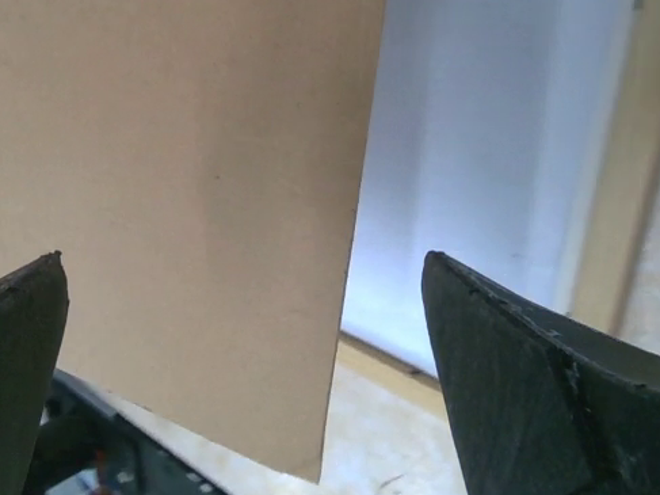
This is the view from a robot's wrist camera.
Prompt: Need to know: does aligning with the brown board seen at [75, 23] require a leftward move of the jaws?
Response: Yes

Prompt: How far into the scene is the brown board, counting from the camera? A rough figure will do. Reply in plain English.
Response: That's 0.20 m.

